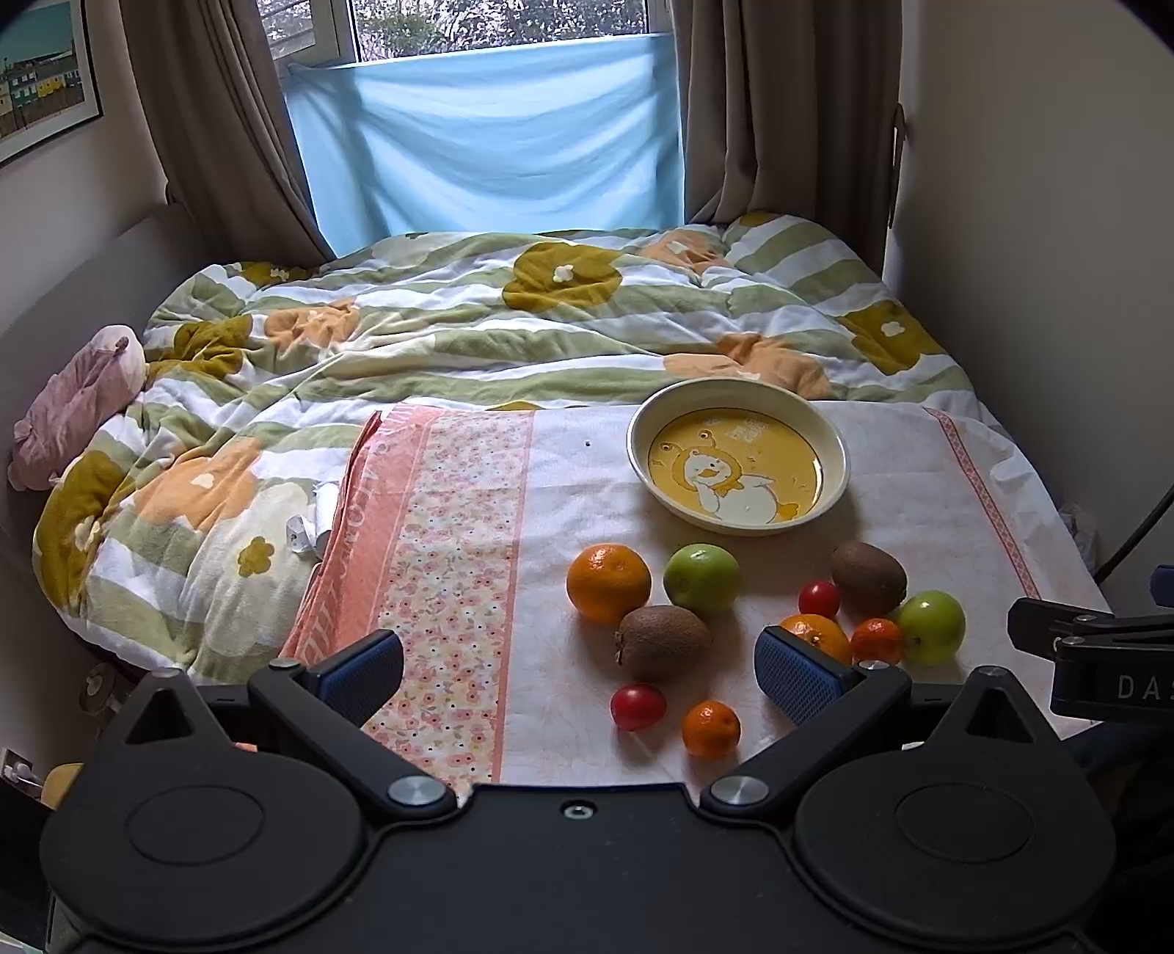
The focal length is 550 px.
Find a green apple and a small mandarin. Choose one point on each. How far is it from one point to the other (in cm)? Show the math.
Green apple: at (701, 578), depth ≈ 36.6 cm
Small mandarin: at (710, 729), depth ≈ 30.6 cm
Difference in the image plane ≈ 8.5 cm
Depth difference = 36.6 − 30.6 = 6.0 cm
Distance = √(difference in the image plane² + depth difference²) = √(8.5² + 6.0²) = 10.4 cm
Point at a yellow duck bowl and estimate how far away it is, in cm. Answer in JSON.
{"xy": [736, 456], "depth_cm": 49.7}
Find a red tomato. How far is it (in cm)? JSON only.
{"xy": [637, 707], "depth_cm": 32.9}
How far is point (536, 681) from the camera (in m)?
0.369
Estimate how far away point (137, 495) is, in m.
0.715
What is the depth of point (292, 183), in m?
1.265
